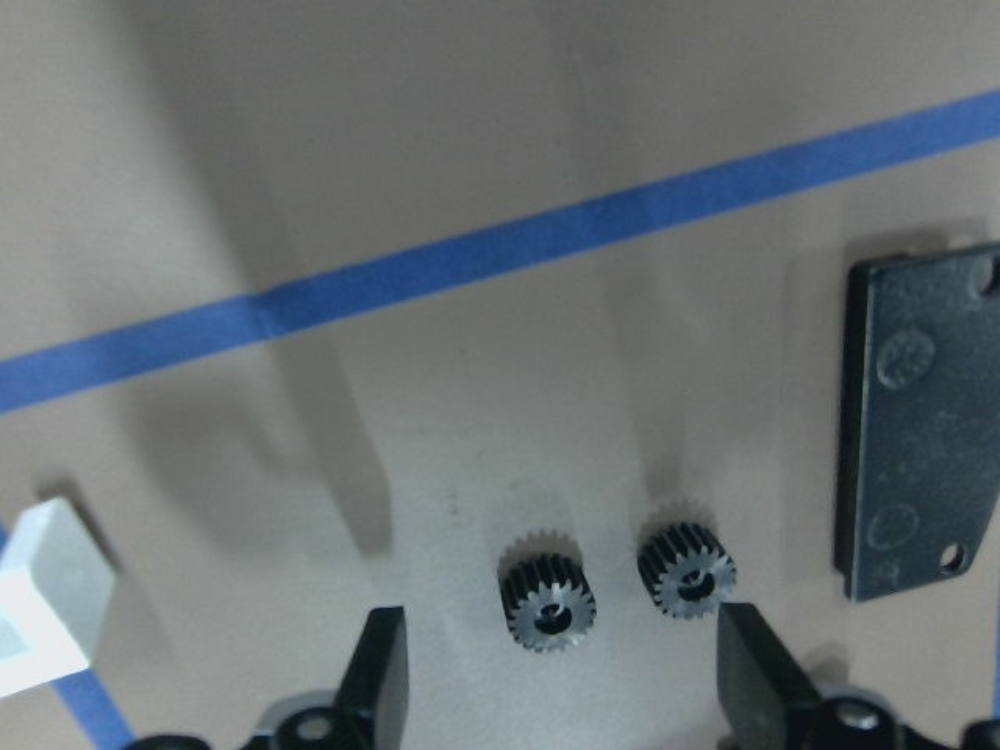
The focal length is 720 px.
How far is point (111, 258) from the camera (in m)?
0.134
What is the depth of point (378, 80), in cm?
13.1
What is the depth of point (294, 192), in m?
0.136
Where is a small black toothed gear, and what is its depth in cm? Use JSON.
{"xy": [685, 569], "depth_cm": 17.2}
